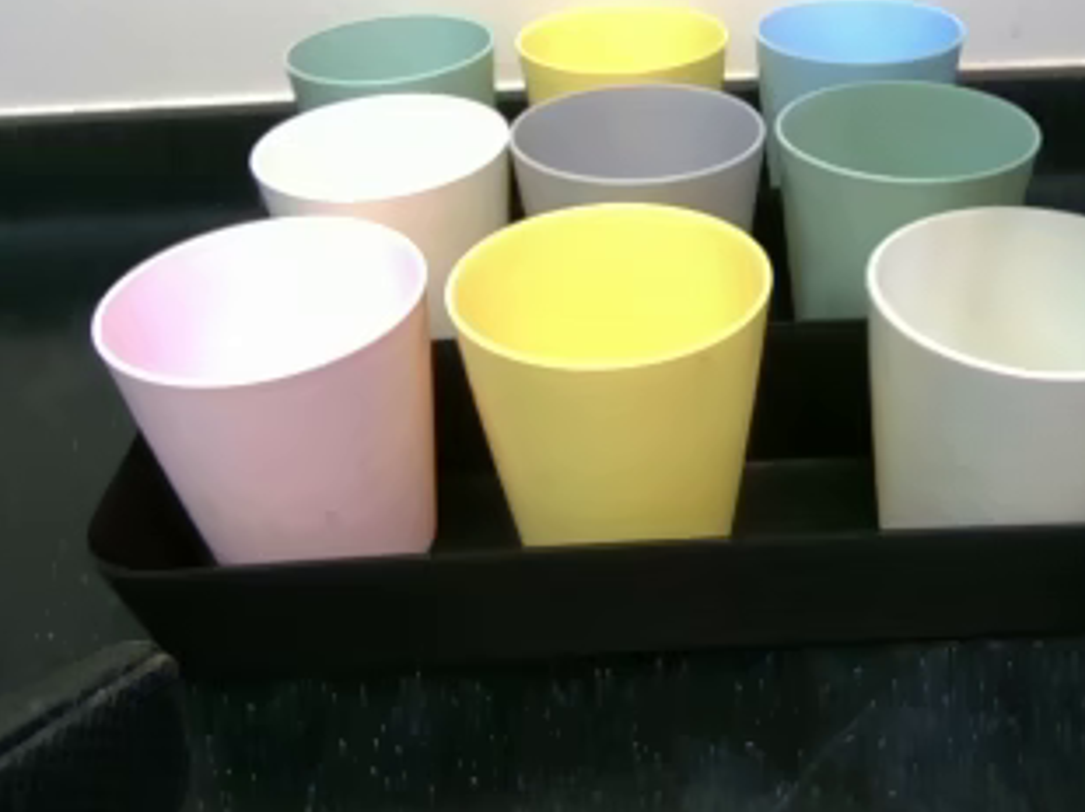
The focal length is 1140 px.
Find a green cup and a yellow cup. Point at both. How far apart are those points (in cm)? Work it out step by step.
Green cup: at (904, 152), depth: about 38.3 cm
Yellow cup: at (607, 295), depth: about 30.2 cm
Gap across the image: about 11.1 cm
Depth gap = 38.3 - 30.2 = 8.1 cm
Straight-line distance = sqrt(gap across the image^2 + depth gap^2) = sqrt(11.1^2 + 8.1^2) = 13.7 cm
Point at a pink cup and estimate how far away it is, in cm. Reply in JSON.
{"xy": [257, 330], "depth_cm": 29.9}
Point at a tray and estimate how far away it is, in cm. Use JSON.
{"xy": [817, 579], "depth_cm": 27.1}
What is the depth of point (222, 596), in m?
0.264
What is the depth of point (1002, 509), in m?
0.269
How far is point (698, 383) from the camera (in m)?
0.257
